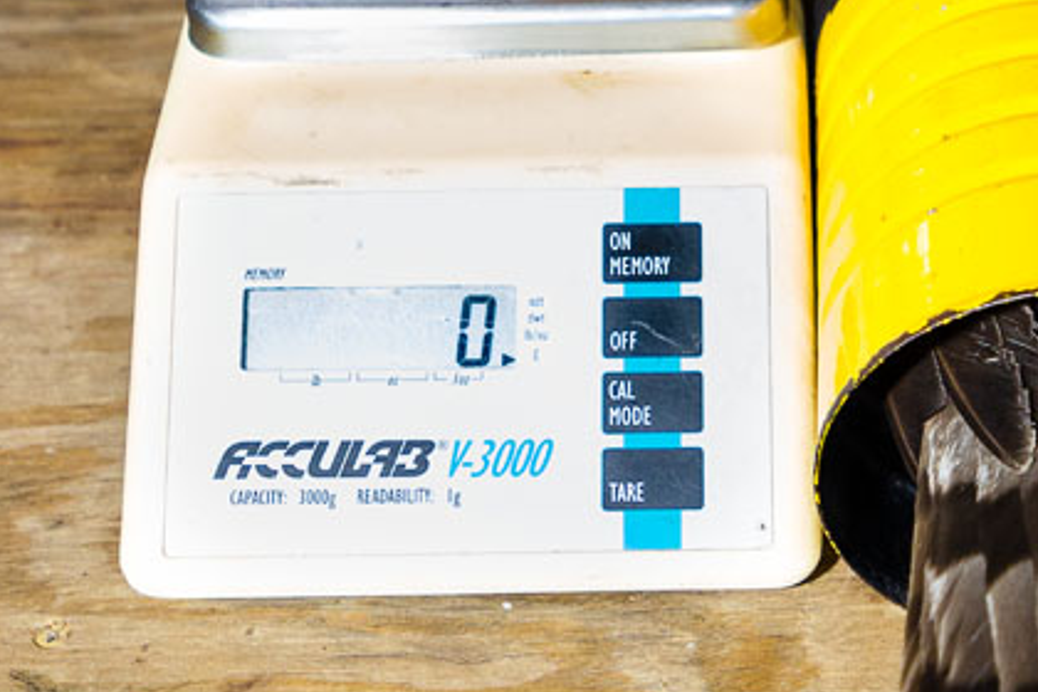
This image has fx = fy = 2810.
The straight-line distance between the digital kitchen scale @ (485, 169) and the scale lcd display @ (376, 329) is 5.4 cm.
The longest side of the scale lcd display is approximately 7.4 cm.
Seen from the camera, the digital kitchen scale @ (485, 169) lies at a depth of 77.9 cm.
